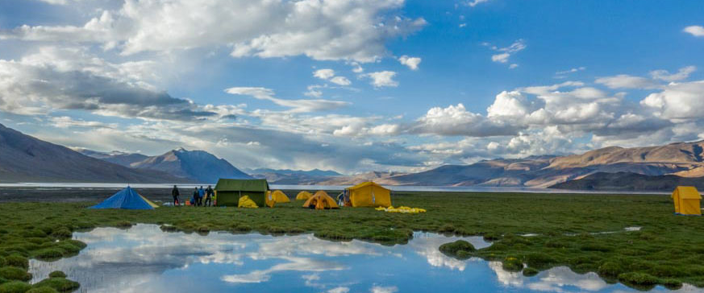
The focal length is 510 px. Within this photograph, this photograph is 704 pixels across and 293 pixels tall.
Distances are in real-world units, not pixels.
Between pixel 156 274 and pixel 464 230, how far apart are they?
21370mm

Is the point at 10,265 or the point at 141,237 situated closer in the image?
the point at 10,265

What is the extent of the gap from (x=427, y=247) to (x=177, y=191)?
38133 mm

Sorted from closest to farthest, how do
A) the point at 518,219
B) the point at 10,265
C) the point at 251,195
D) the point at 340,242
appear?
1. the point at 10,265
2. the point at 340,242
3. the point at 518,219
4. the point at 251,195

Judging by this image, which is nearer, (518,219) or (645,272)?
(645,272)

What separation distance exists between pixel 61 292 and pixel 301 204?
49.4m

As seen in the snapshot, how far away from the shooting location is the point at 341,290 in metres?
15.7

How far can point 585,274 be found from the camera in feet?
63.0

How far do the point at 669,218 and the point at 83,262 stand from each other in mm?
47481

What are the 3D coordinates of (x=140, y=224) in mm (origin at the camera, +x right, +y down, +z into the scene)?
(-14681, 5464, 34650)

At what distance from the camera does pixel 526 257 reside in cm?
2166

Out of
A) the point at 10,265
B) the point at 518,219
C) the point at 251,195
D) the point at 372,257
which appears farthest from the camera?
the point at 251,195

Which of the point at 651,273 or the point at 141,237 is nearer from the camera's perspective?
the point at 651,273

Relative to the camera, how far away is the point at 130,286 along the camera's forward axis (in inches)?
610

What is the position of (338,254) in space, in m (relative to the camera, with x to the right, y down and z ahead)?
(-0.64, 4.86, 22.86)

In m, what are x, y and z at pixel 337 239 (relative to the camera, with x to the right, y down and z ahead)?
(-0.85, 5.21, 28.55)

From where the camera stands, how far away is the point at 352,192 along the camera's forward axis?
5912 centimetres

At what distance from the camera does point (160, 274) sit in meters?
17.4

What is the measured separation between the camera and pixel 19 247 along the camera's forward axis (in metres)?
21.4

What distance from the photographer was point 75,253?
21.5m

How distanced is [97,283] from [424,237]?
62.6 ft

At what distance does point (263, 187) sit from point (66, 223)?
941 inches

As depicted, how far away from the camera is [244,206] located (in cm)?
5325
